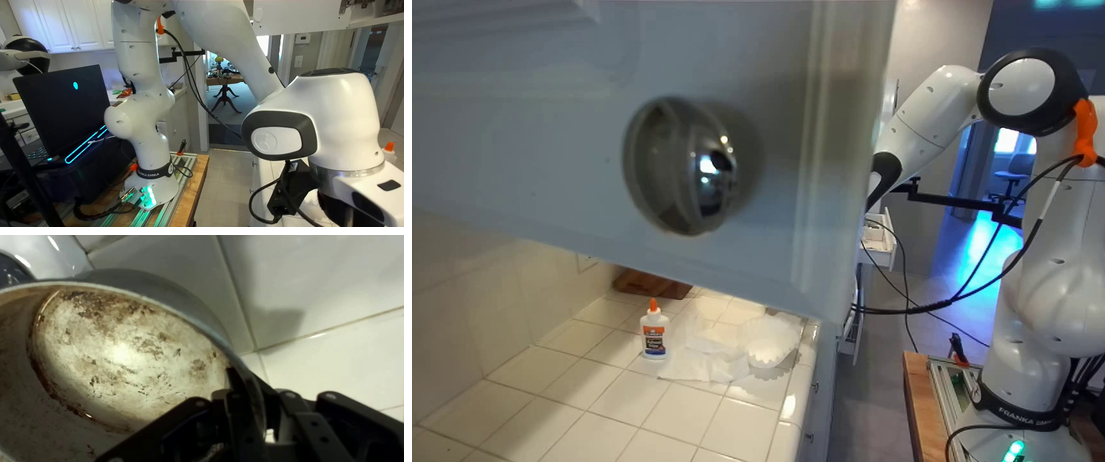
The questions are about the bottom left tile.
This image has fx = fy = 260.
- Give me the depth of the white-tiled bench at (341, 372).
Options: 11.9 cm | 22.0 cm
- 22.0 cm
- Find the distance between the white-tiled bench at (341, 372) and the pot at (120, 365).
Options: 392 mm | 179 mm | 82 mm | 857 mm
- 179 mm
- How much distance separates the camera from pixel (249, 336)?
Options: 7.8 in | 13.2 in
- 7.8 in
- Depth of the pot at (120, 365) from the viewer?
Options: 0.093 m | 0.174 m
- 0.174 m
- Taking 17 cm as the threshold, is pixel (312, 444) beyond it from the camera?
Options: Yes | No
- No
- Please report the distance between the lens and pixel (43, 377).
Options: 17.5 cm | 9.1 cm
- 17.5 cm
